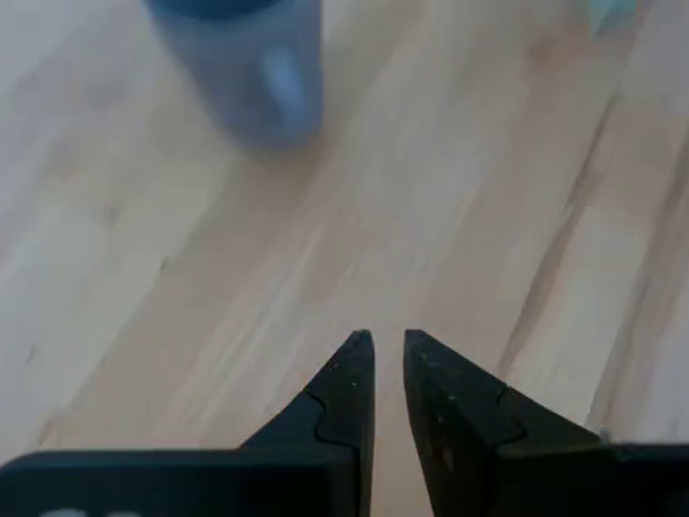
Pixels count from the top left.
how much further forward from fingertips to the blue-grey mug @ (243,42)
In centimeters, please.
12.9
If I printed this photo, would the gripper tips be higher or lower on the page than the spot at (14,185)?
lower
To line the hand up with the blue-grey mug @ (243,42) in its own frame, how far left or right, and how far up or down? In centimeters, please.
left by 5.4, up by 7.8
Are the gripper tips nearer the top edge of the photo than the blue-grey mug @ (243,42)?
no
